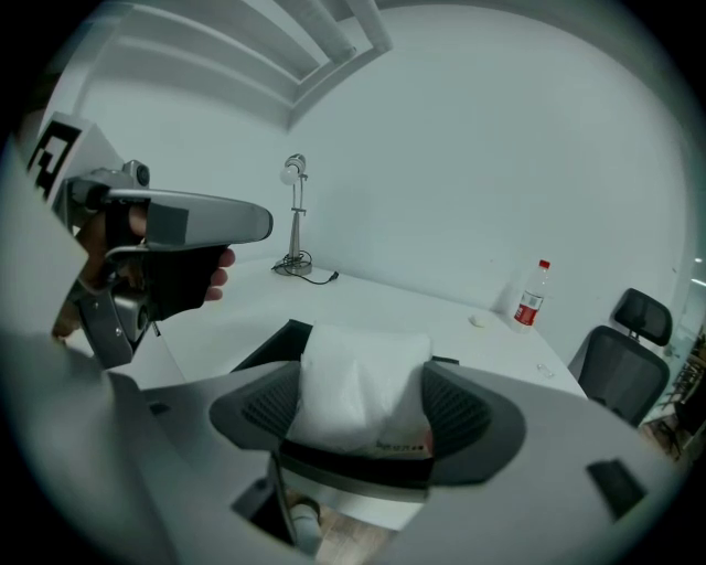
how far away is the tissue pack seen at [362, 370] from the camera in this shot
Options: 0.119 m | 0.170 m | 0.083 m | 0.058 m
0.083 m
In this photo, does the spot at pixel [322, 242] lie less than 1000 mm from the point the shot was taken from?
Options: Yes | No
Yes
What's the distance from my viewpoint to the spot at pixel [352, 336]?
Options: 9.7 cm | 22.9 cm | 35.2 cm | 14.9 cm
9.7 cm
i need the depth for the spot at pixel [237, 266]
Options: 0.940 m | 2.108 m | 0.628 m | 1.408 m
0.628 m
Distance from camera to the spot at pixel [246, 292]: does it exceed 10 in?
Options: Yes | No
Yes
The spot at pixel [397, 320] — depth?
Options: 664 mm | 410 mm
410 mm
